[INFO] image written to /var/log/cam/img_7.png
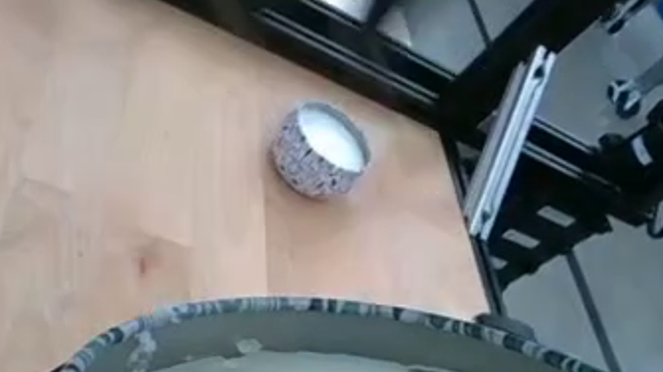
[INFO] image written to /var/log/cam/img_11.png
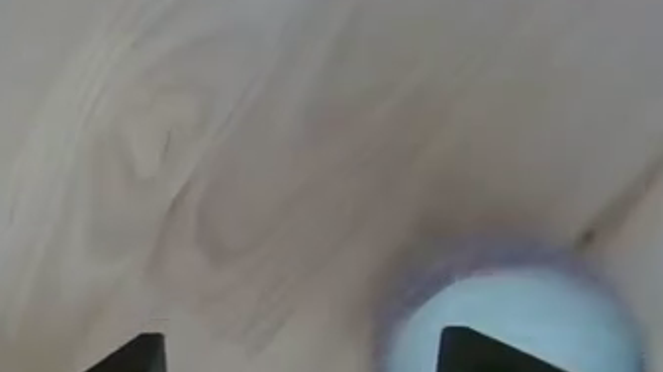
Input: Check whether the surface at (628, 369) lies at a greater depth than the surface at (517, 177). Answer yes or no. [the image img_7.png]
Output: yes
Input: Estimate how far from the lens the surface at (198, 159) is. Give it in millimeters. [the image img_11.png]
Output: 184
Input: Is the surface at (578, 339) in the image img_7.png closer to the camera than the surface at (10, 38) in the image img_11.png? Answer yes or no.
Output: no
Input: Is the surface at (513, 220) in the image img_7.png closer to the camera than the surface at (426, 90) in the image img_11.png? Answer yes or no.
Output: no
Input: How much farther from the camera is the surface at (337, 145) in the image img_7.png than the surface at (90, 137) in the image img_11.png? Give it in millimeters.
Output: 225
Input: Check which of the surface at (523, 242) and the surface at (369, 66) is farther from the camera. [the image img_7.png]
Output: surface at (523, 242)
